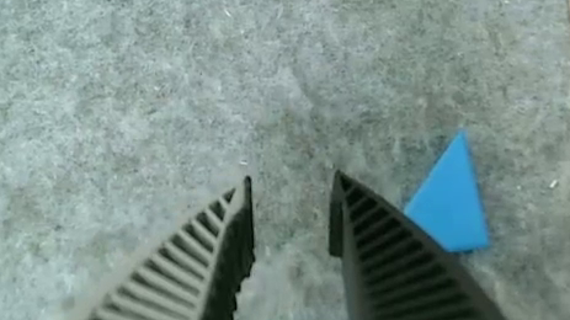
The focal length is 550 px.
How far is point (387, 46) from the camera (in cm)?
18.9
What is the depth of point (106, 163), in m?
0.185
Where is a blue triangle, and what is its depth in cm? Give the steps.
Pixel: (445, 207)
Endpoints: (409, 203), (476, 188)
Size in the image = √((476 - 409)² + (203 - 188)²) = 69 px
Actual size ≈ 2.0 cm
Depth = focal length × actual size / size in the image = 550 × 2.0 / 69 = 15.9 cm
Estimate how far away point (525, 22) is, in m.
0.187
